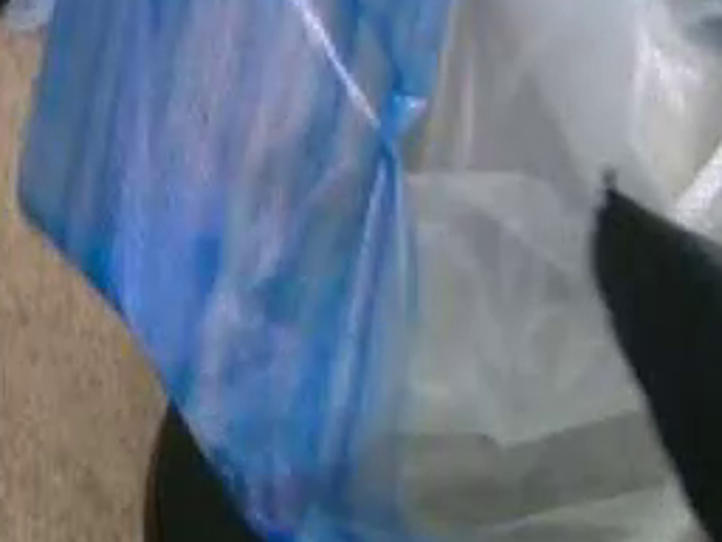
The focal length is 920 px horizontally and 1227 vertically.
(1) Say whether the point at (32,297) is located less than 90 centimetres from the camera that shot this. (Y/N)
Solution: Y
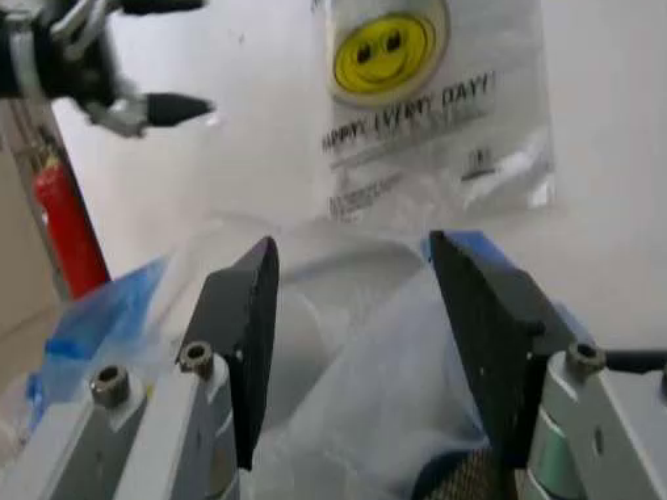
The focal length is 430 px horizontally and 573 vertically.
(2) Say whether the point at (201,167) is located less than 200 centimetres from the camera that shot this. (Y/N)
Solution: Y
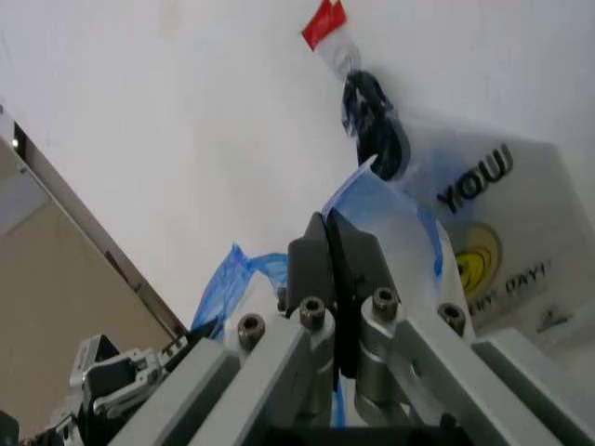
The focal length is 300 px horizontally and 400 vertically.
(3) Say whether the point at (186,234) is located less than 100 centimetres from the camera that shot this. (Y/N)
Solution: Y
